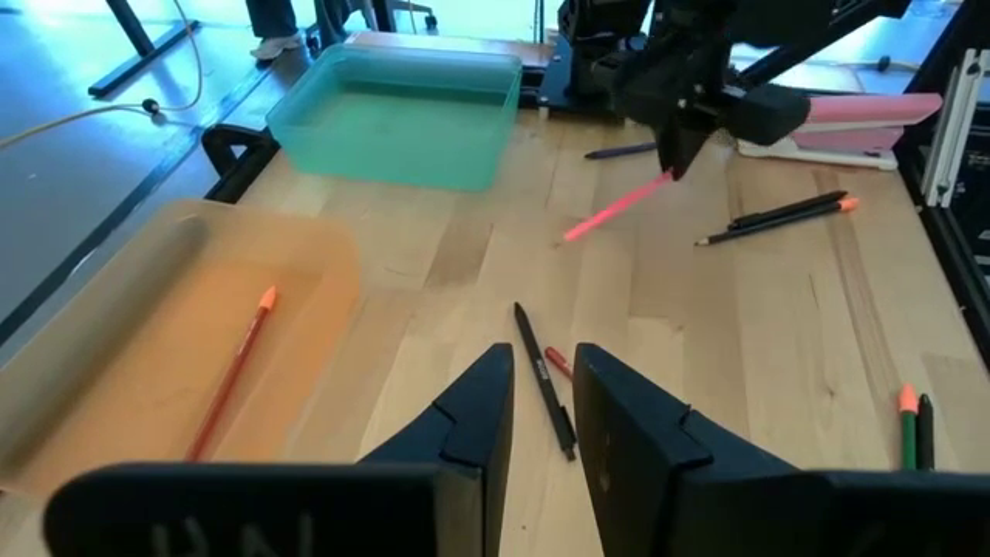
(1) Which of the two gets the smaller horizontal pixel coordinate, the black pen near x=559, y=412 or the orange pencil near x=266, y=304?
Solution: the orange pencil
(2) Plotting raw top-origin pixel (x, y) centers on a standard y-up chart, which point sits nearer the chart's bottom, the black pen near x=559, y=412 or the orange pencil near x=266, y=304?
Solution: the orange pencil
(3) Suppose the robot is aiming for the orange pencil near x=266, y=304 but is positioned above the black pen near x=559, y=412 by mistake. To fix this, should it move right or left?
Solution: left
